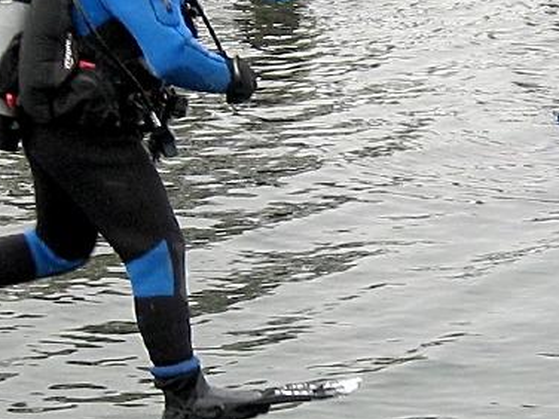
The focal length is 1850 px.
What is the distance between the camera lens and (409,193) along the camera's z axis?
10668 mm

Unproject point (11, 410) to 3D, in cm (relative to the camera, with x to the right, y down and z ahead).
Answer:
(-102, 77, 701)

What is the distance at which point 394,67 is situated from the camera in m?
14.7

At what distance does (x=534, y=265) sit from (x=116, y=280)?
2.07 metres

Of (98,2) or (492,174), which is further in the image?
(492,174)

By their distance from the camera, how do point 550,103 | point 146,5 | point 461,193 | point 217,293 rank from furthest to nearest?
1. point 550,103
2. point 461,193
3. point 217,293
4. point 146,5

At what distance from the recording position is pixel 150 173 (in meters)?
5.56

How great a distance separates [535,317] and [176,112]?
3181 mm

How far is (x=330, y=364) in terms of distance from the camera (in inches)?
301

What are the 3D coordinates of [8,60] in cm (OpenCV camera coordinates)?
(-80, -44, 544)

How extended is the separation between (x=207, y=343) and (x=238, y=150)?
3873 mm

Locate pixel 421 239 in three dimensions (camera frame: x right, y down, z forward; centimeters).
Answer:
(74, 16, 968)

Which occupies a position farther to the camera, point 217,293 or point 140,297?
point 217,293

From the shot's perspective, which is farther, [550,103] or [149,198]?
[550,103]

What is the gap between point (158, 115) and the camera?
554 cm

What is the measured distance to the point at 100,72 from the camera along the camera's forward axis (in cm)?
535

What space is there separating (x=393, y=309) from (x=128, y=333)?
4.10 feet

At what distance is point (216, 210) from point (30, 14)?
4.89 meters

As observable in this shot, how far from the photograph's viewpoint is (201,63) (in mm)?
5333

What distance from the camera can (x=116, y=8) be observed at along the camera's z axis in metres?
5.22

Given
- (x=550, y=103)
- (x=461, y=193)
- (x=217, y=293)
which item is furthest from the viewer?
(x=550, y=103)

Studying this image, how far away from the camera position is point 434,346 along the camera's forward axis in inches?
311

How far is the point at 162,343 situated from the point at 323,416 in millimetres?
1546
